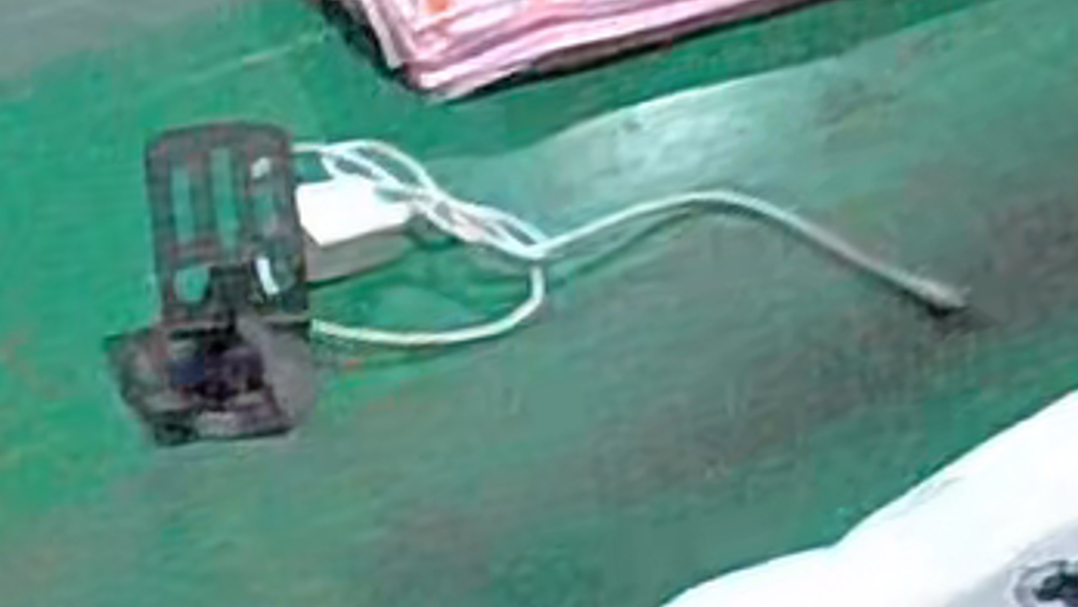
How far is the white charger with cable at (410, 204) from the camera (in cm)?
94.1
